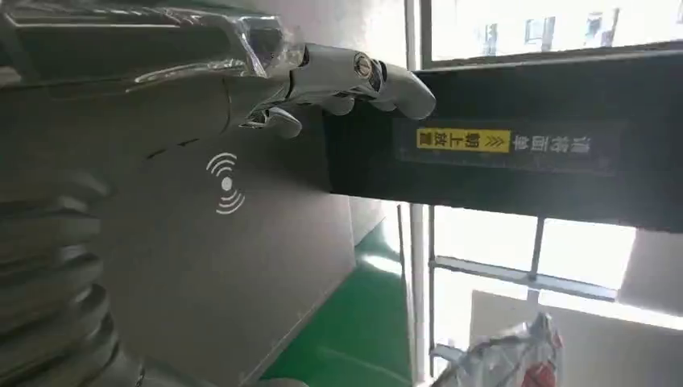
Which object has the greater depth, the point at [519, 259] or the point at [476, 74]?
The point at [519, 259].

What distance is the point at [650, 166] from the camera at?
11.4 inches.

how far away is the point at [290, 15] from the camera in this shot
14.2 inches.

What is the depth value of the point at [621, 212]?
12.3 inches.

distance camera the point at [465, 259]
107.3 inches.

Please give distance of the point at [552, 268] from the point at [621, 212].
97.2 inches.

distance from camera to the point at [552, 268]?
95.0 inches.

